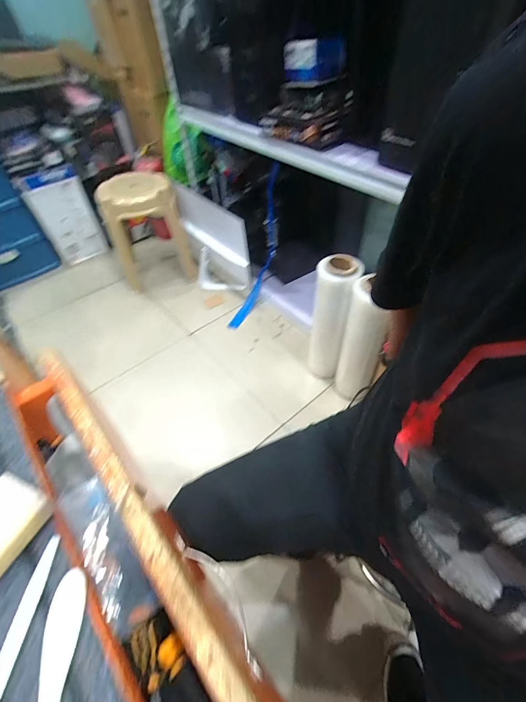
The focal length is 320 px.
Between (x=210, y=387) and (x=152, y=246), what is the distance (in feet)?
3.66

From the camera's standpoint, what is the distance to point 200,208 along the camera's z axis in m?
1.42

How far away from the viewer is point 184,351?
139.7cm

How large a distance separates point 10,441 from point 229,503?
1.002 ft

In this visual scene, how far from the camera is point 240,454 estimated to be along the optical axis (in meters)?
1.08

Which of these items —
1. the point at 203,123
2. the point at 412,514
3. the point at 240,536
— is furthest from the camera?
the point at 203,123

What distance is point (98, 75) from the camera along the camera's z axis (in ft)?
5.07

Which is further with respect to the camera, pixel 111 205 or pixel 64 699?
pixel 111 205

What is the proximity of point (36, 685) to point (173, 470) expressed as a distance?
871mm

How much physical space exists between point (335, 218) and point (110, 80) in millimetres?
1296

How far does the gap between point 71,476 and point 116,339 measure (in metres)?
1.19

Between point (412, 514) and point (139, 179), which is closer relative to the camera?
point (412, 514)

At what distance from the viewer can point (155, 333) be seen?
4.707 ft

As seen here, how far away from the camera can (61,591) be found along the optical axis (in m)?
0.21

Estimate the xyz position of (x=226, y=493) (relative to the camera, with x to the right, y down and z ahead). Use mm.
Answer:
(-58, 224, 497)

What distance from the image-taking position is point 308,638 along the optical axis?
762 millimetres

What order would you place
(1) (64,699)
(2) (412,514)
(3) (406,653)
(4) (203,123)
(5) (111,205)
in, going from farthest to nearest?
(5) (111,205)
(4) (203,123)
(3) (406,653)
(2) (412,514)
(1) (64,699)

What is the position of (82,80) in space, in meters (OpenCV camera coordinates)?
(-0.840, -1.257, 1.541)

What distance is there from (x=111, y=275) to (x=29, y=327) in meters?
0.48

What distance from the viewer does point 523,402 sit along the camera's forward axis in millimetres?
199

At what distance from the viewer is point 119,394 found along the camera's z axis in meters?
1.26

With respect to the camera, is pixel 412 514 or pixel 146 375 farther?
pixel 146 375

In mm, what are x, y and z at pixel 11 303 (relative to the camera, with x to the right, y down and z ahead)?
(-1233, -227, 1600)
